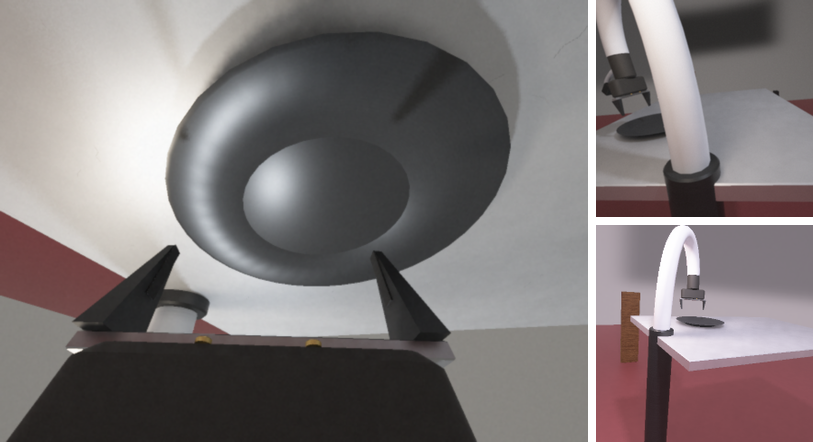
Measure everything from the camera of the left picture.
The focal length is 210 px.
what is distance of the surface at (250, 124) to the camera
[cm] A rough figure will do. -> Estimated at 11 cm.
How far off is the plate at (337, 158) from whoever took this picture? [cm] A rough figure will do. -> Depth: 14 cm.
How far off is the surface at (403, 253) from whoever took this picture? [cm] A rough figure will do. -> I'd say 21 cm.
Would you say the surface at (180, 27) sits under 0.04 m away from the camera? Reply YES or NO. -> NO
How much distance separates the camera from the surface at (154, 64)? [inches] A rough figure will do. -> Approximately 4 in.
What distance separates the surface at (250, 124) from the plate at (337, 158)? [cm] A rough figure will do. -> Looks like 6 cm.
